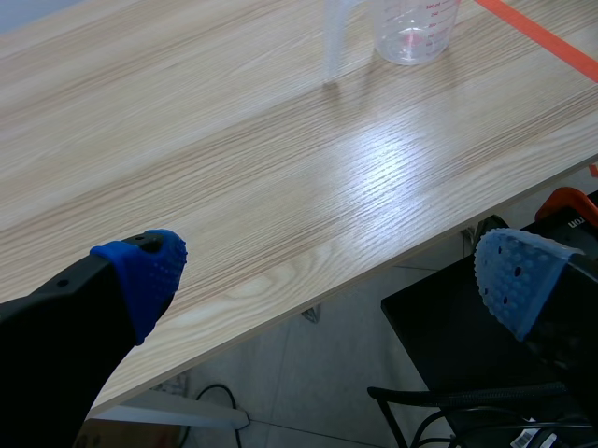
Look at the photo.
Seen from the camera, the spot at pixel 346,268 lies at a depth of 0.274 m.
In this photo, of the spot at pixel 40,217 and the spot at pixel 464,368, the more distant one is the spot at pixel 464,368.
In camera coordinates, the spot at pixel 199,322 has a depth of 0.273 m.
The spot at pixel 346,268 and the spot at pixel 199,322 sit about 0.116 m from each other.
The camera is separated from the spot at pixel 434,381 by 0.440 m.
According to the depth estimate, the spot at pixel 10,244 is 0.340 m from the camera.
